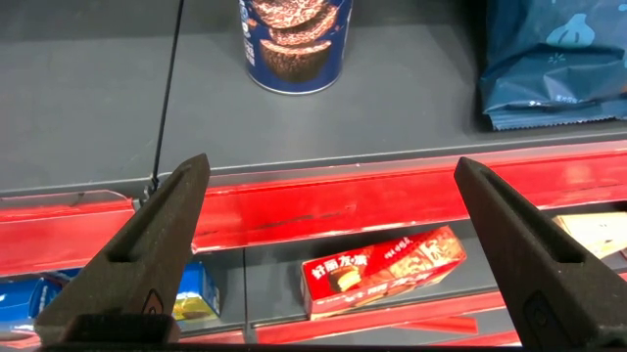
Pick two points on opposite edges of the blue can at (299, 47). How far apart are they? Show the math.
Real size ≈ 6.3 cm
Edge pixels: (245, 47), (344, 47)
Apparent size = 344 - 245 = 99 px
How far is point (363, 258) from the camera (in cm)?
46.1
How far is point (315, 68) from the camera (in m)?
0.204
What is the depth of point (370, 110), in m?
0.210
